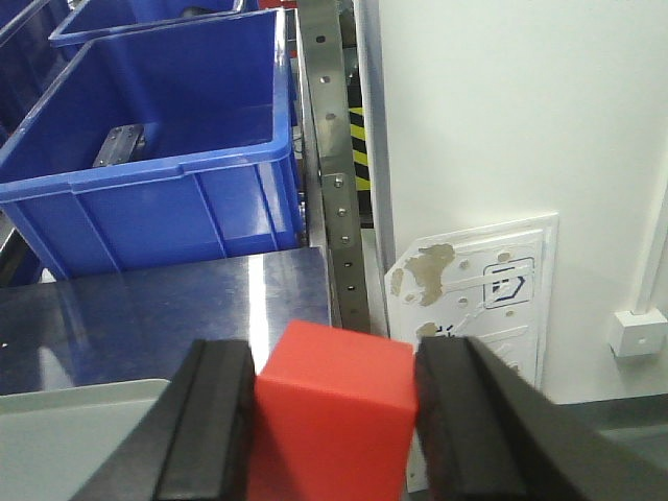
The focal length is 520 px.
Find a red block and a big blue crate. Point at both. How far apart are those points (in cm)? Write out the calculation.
Red block: at (337, 399), depth ≈ 9.3 cm
Big blue crate: at (212, 192), depth ≈ 61.0 cm
Difference in the image plane ≈ 16.4 cm
Depth difference = 61.0 - 9.3 = 51.7 cm
Total distance = √(difference in the image plane² + depth difference²) = √(16.4² + 51.7²) = 54.2 cm
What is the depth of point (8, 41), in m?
1.02
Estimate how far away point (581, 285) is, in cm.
100.6
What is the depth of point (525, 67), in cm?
78.5
